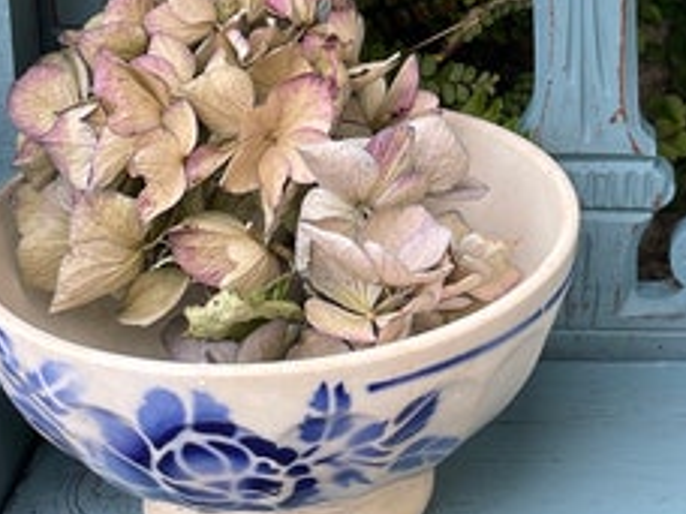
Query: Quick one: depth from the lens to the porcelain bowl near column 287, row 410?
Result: around 64.9 cm
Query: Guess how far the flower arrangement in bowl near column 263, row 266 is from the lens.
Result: around 66.7 cm
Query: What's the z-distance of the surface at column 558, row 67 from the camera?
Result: around 76.6 cm
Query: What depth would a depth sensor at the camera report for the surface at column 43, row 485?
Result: around 73.6 cm
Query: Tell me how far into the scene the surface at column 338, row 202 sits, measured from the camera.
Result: around 67.2 cm
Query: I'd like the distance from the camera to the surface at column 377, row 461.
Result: around 66.7 cm
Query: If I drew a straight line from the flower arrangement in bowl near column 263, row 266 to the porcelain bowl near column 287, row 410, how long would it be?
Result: around 3.6 cm
